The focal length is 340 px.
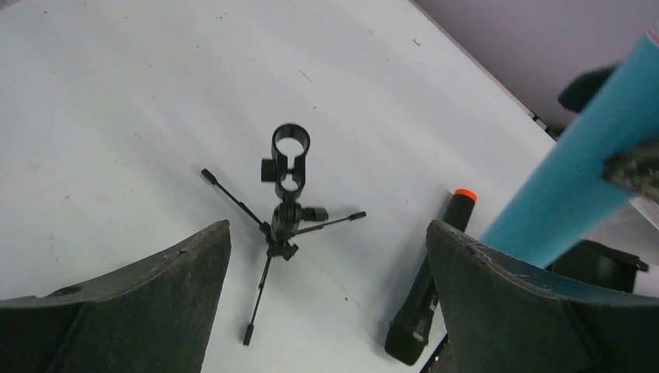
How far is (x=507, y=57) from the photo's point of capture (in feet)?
1.923

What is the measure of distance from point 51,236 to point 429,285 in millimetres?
444

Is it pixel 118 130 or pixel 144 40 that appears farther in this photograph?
pixel 144 40

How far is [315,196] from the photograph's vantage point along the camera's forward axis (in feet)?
1.474

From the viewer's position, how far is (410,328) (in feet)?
1.284

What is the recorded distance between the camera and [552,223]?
0.456 feet

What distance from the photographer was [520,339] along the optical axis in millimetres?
76

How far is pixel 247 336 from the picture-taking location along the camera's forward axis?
382 millimetres

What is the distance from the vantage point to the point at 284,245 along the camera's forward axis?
0.391 metres

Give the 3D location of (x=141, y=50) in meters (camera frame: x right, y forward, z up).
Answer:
(-0.257, 0.447, 0.183)

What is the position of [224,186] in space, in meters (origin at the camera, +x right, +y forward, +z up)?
(-0.138, 0.427, 0.000)

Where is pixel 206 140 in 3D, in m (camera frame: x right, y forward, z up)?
(-0.164, 0.437, 0.061)

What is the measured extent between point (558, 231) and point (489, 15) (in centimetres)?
54.7

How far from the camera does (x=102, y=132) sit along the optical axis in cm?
41.0

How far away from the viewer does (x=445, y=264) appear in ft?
0.407

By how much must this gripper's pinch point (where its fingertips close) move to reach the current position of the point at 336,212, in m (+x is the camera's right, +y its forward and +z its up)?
(0.007, 0.301, -0.015)

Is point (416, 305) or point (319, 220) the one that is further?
point (416, 305)

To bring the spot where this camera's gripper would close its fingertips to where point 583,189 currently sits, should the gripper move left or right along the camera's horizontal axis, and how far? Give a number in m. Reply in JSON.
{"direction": "right", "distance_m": 0.095}

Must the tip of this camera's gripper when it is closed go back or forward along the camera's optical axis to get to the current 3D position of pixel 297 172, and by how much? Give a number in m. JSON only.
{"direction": "forward", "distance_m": 0.096}

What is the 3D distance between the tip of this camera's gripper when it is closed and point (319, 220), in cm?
9.3

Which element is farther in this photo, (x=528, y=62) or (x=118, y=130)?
(x=528, y=62)

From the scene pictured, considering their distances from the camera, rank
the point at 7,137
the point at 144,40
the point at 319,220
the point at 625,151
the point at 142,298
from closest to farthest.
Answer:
1. the point at 142,298
2. the point at 625,151
3. the point at 319,220
4. the point at 7,137
5. the point at 144,40

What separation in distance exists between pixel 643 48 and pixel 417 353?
1.237 feet

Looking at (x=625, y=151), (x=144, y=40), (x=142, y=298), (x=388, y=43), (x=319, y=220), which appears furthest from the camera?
(x=388, y=43)

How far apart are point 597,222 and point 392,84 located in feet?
1.398

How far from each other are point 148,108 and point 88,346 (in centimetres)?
43.5
